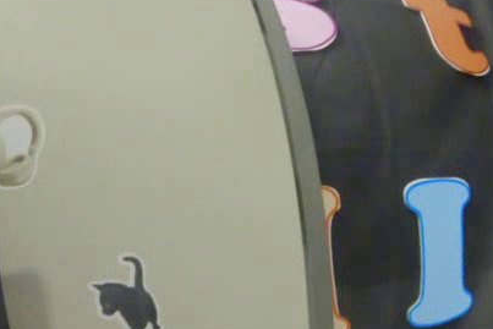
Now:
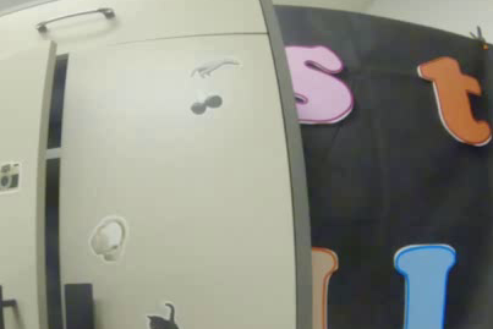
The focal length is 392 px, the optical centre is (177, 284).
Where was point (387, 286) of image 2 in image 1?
[398, 227]
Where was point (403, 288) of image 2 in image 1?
[416, 227]
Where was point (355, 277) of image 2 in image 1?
[361, 216]
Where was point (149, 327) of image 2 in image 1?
[104, 302]
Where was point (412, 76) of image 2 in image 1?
[397, 5]
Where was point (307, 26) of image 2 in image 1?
out of view
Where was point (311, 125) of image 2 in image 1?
[293, 51]
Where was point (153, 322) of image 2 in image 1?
[109, 293]
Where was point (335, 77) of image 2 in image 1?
[314, 6]
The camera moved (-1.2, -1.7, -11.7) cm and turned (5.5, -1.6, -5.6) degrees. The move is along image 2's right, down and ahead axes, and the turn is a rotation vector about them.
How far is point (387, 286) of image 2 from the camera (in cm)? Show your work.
Match in image 1: (398, 227)
Lens distortion: too large to triangulate
Depth ≈ 73.8 cm
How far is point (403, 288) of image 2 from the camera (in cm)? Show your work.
Match in image 1: (416, 227)
Lens distortion: too large to triangulate
Depth ≈ 73.4 cm
